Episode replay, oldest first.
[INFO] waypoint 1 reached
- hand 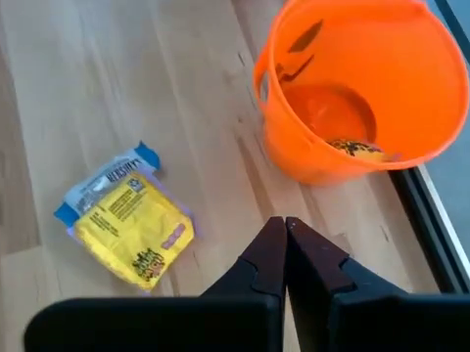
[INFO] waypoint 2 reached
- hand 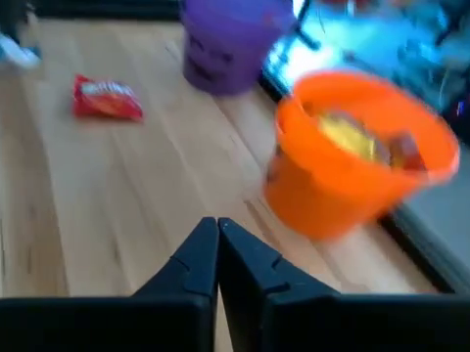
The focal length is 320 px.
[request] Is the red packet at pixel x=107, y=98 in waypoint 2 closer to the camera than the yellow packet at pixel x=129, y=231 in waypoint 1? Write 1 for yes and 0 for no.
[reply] 0
